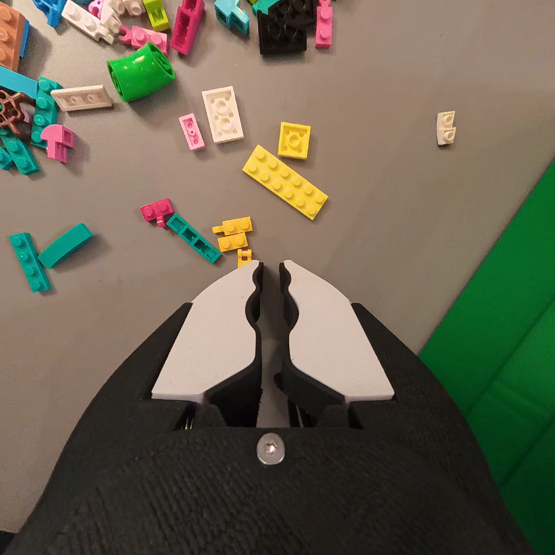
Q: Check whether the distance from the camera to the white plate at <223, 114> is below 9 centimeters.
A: No
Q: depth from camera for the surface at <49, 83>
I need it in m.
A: 0.118 meters
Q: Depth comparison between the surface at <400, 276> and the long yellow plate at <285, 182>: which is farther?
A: The surface at <400, 276>
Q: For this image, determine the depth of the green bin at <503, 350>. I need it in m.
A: 0.119 meters
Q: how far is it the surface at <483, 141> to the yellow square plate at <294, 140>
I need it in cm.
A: 11.4 centimeters
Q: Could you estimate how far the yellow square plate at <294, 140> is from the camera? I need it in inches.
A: 5.3 inches
